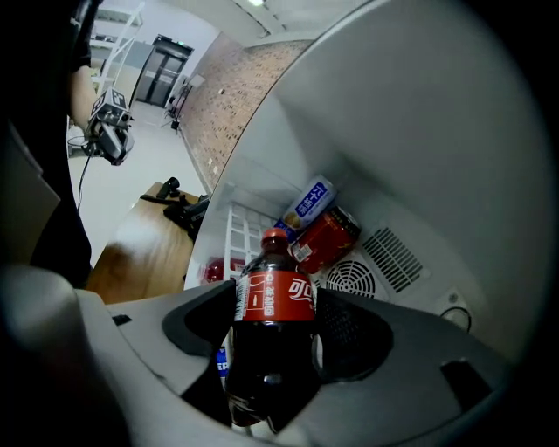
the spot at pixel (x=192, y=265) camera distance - 307 millimeters.
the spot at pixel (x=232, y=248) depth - 168 millimeters.
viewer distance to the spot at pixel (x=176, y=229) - 402 millimeters.
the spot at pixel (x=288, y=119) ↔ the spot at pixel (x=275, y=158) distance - 63 millimeters.
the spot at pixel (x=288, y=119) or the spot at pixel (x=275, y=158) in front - The spot at pixel (x=288, y=119).
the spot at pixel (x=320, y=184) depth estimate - 200 millimeters.
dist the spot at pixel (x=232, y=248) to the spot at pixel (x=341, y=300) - 141 millimeters.
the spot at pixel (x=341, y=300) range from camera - 65 millimeters.
